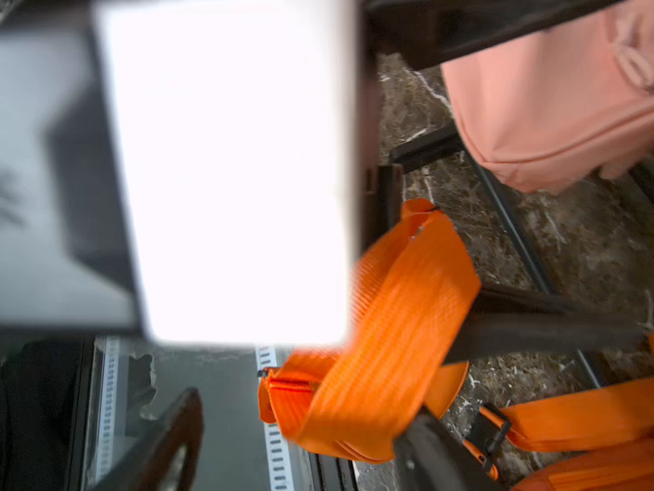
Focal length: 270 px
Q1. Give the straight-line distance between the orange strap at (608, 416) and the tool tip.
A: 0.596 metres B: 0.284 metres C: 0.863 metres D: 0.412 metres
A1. D

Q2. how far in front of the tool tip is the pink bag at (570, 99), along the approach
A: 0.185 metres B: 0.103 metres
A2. A

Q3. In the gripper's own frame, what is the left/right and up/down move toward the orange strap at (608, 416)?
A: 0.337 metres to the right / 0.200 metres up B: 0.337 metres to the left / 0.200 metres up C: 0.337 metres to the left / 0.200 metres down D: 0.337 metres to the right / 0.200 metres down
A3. D

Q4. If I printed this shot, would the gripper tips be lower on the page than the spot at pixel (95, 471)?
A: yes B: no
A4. B

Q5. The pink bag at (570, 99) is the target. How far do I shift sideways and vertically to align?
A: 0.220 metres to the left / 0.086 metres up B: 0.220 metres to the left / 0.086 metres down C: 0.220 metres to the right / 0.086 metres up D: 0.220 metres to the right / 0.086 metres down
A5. C

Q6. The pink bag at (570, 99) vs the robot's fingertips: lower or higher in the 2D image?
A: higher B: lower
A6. A

